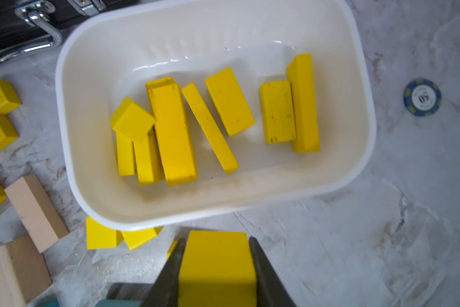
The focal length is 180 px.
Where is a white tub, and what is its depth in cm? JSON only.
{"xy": [365, 123], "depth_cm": 14.2}
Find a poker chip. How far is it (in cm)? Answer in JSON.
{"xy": [422, 96], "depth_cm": 20.4}
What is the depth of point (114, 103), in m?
0.20
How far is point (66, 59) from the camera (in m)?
0.14
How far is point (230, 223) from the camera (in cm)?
20.4
